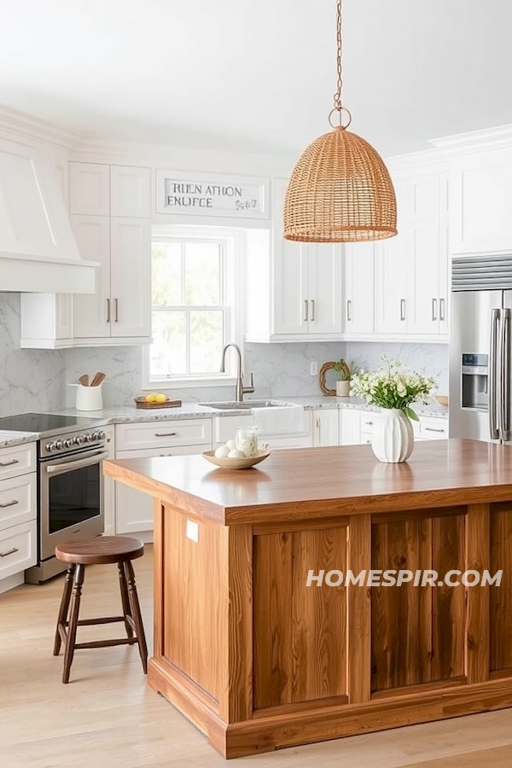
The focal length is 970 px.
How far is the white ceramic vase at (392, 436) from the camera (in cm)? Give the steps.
Edges: (392, 408), (392, 463)
Real size ≈ 23.4 cm
Apparent size = 463 - 408 = 55 px
Depth = focal length × real size / apparent size = 970 × 23.4 / 55 = 412.7 cm
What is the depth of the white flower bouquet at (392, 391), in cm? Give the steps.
Edges: (354, 371), (427, 403)
Real size ≈ 34.2 cm
Apparent size = √((427 - 354)² + (403 - 371)²) = 80 px
Depth = focal length × real size / apparent size = 970 × 34.2 / 80 = 414.7 cm
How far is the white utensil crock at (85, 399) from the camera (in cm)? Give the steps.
Edges: (67, 398), (102, 398)
Real size ≈ 23.5 cm
Apparent size = 102 - 67 = 35 px
Depth = focal length × real size / apparent size = 970 × 23.5 / 35 = 651.3 cm
